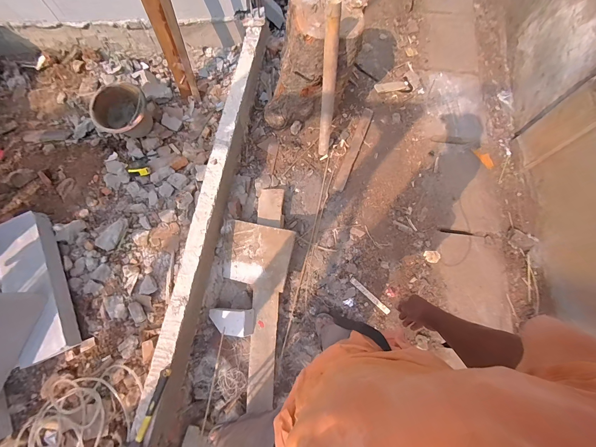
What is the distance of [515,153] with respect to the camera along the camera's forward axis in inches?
63.48

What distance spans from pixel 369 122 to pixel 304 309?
3.718ft

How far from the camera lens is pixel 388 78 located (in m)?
1.752

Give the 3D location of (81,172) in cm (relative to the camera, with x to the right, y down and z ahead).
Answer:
(-100.5, -23.6, 123.8)

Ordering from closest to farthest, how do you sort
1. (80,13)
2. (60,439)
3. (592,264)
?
(60,439) → (592,264) → (80,13)

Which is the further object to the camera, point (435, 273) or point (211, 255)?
point (435, 273)

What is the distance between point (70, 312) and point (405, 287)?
1.502 metres

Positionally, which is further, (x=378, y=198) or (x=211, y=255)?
(x=378, y=198)

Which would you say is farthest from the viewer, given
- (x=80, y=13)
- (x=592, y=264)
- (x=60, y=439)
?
(x=80, y=13)

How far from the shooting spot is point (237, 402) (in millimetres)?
1142

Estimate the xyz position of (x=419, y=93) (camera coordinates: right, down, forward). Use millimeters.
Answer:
(791, -850, 1744)

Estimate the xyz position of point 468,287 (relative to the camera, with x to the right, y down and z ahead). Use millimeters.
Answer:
(890, 336, 1392)

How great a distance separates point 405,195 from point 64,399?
1.814m

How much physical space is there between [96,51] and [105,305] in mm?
1377

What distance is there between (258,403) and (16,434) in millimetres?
927

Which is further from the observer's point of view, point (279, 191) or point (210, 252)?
point (279, 191)

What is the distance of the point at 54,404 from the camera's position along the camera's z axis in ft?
3.296

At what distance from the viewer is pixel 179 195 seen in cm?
125.3

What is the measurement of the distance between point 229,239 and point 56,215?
0.756m

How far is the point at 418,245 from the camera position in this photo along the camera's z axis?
4.755ft

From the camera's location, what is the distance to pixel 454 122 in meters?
1.697

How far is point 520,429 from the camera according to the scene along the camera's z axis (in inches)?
6.32

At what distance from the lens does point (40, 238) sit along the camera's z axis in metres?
1.091
